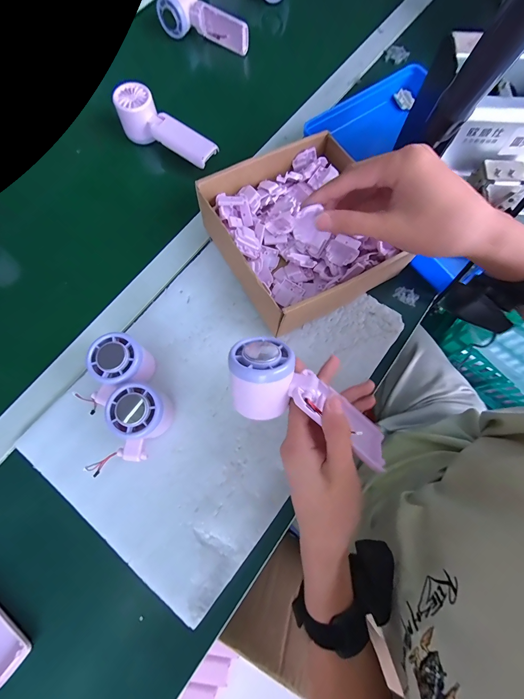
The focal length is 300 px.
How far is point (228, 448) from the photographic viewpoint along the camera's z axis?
340 millimetres

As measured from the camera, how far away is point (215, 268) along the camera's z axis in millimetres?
397

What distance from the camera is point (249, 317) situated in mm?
379

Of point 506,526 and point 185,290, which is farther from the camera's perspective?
point 185,290

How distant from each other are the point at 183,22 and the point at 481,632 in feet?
2.894

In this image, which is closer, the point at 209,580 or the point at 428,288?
the point at 209,580

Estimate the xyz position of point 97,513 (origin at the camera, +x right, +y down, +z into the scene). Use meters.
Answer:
(-0.174, 0.173, 0.317)

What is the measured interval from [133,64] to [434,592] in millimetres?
897

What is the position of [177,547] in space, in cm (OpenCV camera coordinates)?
(-8.7, 20.5, 31.1)

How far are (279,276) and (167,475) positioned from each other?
26.9 centimetres

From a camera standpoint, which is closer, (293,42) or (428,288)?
(428,288)

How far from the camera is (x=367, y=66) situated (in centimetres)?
52.0

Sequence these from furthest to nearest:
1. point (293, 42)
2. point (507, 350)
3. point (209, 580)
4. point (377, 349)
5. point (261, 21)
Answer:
point (293, 42) → point (261, 21) → point (507, 350) → point (377, 349) → point (209, 580)

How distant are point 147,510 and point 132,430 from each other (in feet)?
0.311

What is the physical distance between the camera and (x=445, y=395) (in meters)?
0.520

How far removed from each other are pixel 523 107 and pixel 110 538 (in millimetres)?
595

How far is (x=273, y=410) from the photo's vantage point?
0.847 feet

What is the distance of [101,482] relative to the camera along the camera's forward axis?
1.067 feet

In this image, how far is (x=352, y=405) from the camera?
284mm

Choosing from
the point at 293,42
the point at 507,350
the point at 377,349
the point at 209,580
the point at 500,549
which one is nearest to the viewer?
the point at 500,549

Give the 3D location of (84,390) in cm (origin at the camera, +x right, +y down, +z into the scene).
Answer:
(-20.9, 4.9, 35.3)

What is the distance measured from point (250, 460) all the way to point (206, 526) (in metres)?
0.079

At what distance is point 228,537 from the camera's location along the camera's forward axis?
0.315 meters
